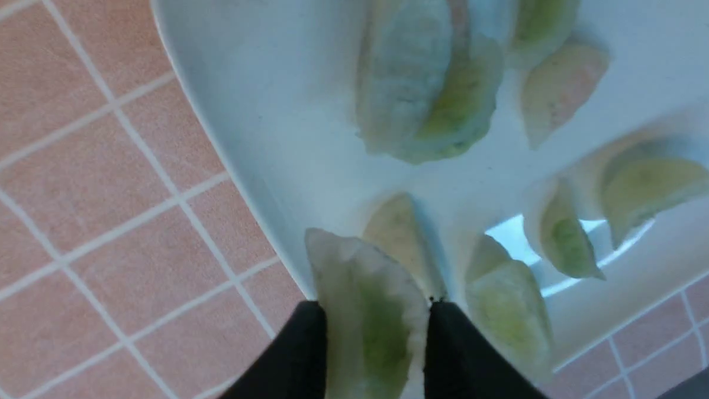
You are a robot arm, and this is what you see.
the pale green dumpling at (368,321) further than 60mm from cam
yes

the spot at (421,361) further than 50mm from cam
yes

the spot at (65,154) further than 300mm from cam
no

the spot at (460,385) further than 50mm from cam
yes

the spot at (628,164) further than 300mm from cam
no

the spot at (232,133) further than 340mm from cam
no

